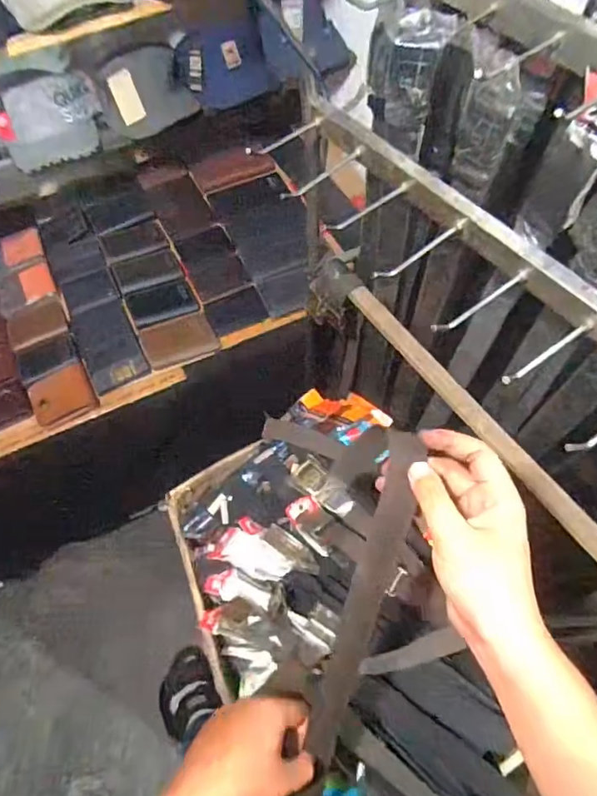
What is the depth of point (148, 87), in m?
0.95
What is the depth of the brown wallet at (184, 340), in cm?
103.3
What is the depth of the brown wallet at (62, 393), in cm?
100.5
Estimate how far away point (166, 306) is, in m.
1.06
